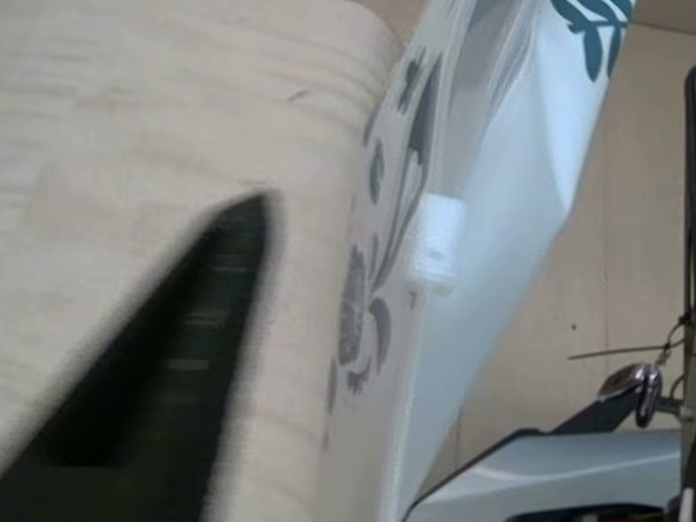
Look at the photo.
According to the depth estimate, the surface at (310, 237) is 13 inches from the camera.
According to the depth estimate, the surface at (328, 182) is 14 inches from the camera.
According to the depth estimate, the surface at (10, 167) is 14 inches from the camera.
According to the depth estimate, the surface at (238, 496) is 11 inches from the camera.
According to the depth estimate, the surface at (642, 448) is 32 inches from the camera.
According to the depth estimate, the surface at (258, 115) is 14 inches from the camera.
